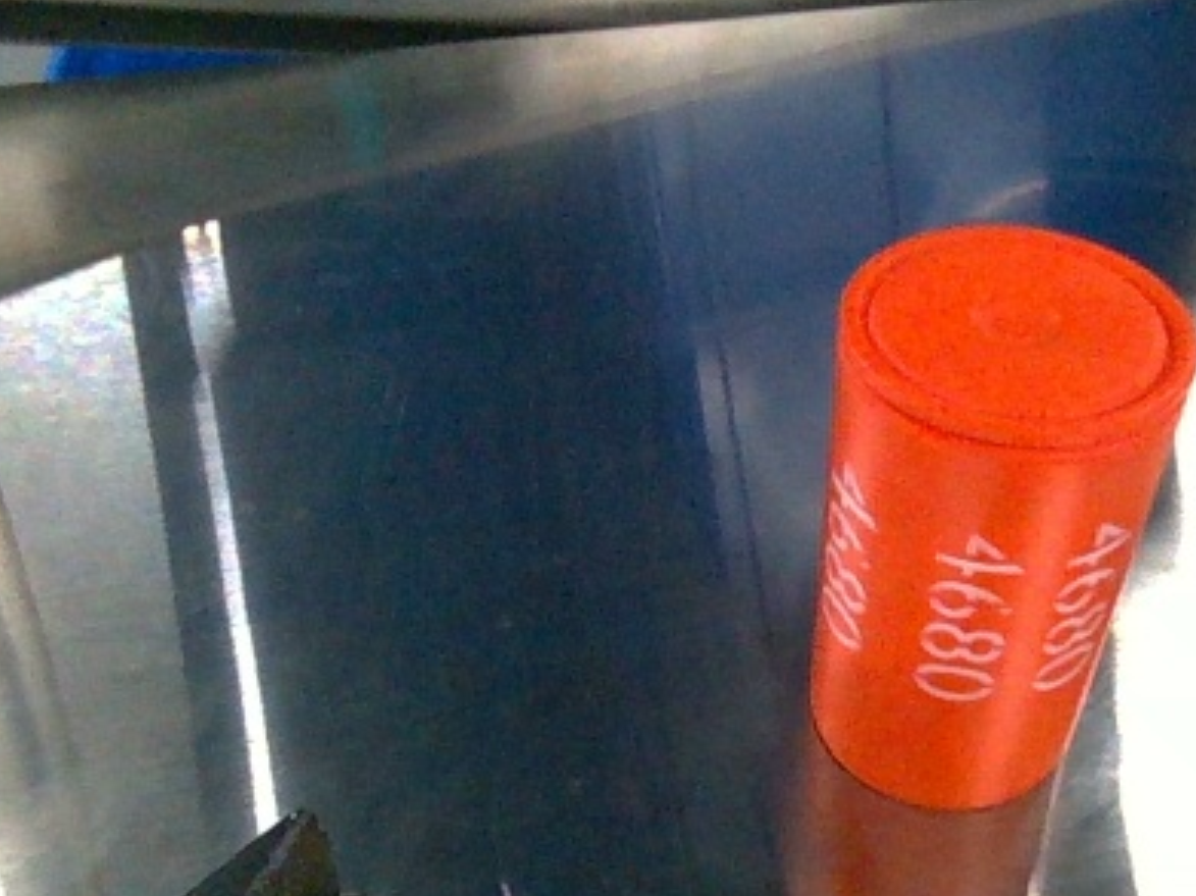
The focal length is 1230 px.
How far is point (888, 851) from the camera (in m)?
0.205
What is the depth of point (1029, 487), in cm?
15.6
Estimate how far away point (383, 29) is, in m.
0.426
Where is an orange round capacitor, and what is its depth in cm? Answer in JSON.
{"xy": [1017, 362], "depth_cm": 16.1}
